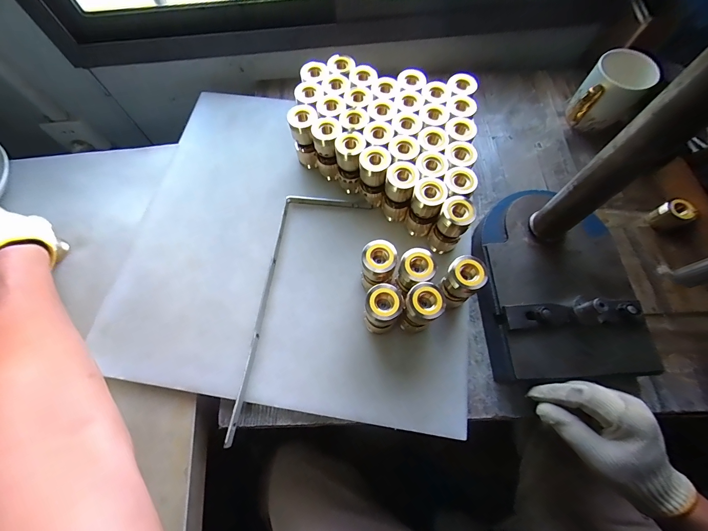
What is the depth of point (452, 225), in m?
0.403
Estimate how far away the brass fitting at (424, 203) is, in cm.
43.2
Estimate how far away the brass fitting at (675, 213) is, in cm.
45.7
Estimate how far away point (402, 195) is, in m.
0.421
